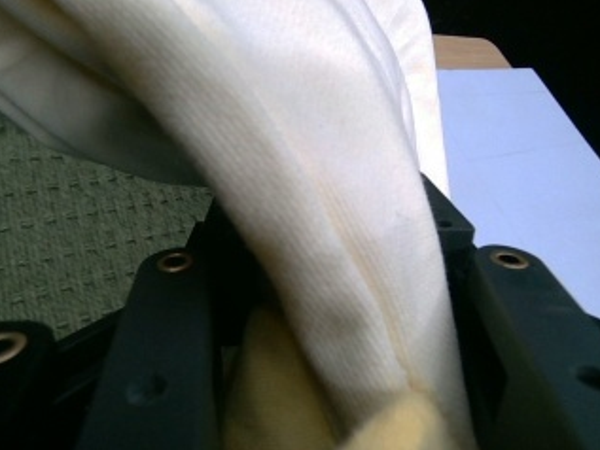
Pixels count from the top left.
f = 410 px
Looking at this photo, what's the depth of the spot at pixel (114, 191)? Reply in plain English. The spot at pixel (114, 191) sits about 297 mm away.
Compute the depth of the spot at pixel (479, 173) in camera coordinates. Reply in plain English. The camera is 482 mm from the spot at pixel (479, 173).
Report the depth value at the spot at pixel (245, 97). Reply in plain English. I'd estimate 63 mm.
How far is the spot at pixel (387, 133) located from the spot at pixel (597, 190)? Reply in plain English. ~633 mm
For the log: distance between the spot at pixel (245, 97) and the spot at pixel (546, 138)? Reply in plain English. The distance is about 639 mm.
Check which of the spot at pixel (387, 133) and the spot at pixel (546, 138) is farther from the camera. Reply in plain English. the spot at pixel (546, 138)
